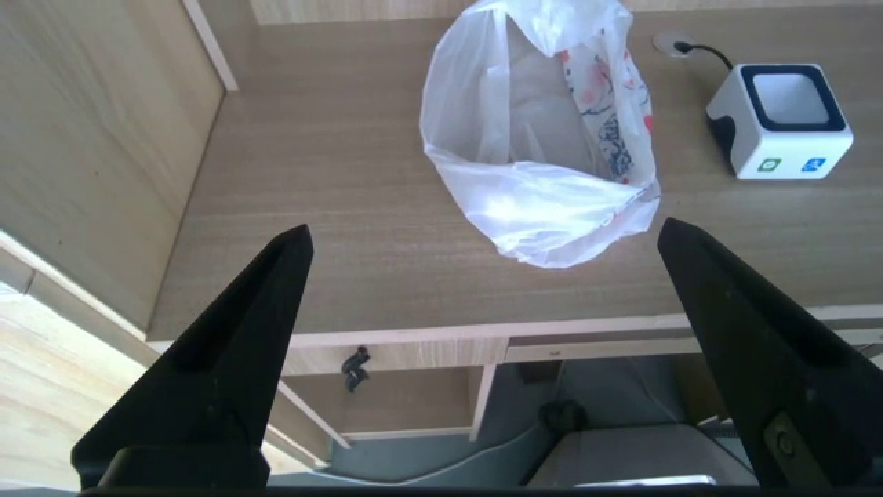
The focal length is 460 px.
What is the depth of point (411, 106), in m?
0.542
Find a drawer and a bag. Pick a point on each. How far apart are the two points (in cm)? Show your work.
Drawer: pixel (476, 351), depth ≈ 48.7 cm
Bag: pixel (538, 119), depth ≈ 52.0 cm
Gap in the image plane ≈ 26.6 cm
Depth gap = 52.0 − 48.7 = 3.3 cm
Straight-line distance = √(gap in the image plane² + depth gap²) = √(26.6² + 3.3²) = 26.8 cm
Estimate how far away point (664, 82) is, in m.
0.570
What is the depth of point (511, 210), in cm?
38.7
